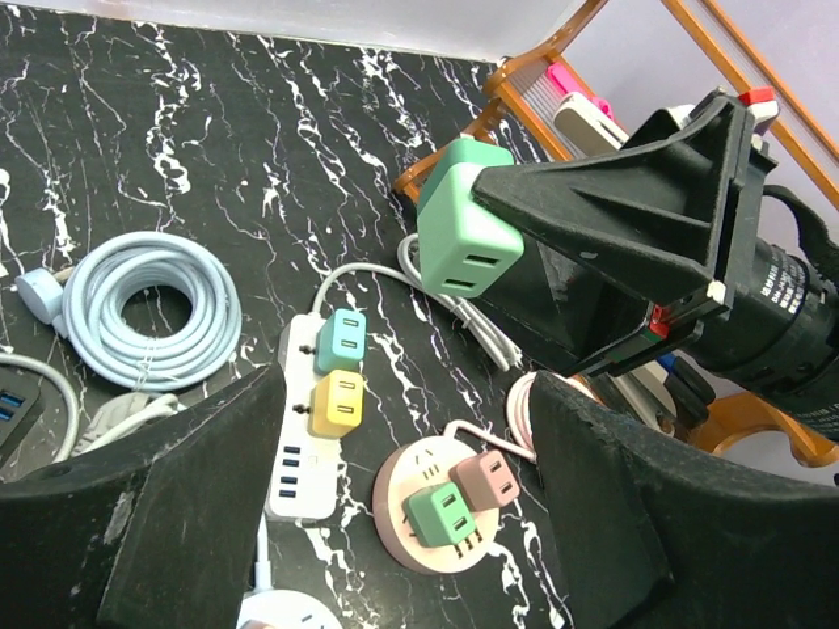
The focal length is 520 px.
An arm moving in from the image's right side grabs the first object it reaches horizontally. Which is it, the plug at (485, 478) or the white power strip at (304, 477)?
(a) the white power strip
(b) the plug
b
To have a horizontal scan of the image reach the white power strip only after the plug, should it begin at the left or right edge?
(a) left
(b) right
b
